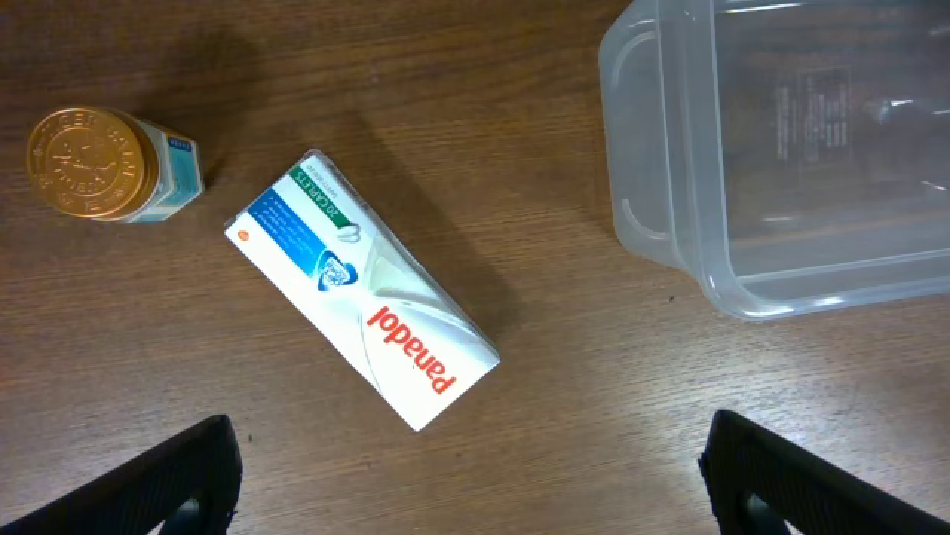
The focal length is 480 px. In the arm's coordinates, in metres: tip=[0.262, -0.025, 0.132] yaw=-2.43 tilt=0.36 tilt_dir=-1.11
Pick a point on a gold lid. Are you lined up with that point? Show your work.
Gold lid: at (97, 164)
Where the gripper would land: (450, 318)
Offset right in the image ~ -0.124 m
Offset up in the image ~ 0.062 m
Image right, in the arm's axes = (cos(yaw), sin(yaw)) = (cos(-2.43), sin(-2.43)) = (-0.757, -0.653)
Image up, in the arm's axes = (-sin(yaw), cos(yaw)) = (0.653, -0.757)
Move = offset right * image right + offset up * image up = -0.124 * (-0.757, -0.653) + 0.062 * (0.653, -0.757) = (0.134, 0.034) m
Target = tip + move = (0.262, -0.025) + (0.134, 0.034) = (0.396, 0.009) m
Distance to move = sqrt(0.134**2 + 0.034**2) = 0.138 m
Lined up (within 0.02 m)? 0.138 >= 0.02, so no
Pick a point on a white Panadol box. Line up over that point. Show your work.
White Panadol box: at (364, 303)
Where the gripper would land: (450, 318)
Offset right in the image ~ -0.036 m
Offset up in the image ~ 0.007 m
Image right, in the arm's axes = (cos(yaw), sin(yaw)) = (cos(-2.43), sin(-2.43)) = (-0.757, -0.653)
Image up, in the arm's axes = (-sin(yaw), cos(yaw)) = (0.653, -0.757)
Move = offset right * image right + offset up * image up = -0.036 * (-0.757, -0.653) + 0.007 * (0.653, -0.757) = (0.032, 0.018) m
Target = tip + move = (0.262, -0.025) + (0.032, 0.018) = (0.294, -0.007) m
Distance to move = sqrt(0.032**2 + 0.018**2) = 0.037 m
Lined up before the move (within 0.02 m)? 0.037 >= 0.02, so no
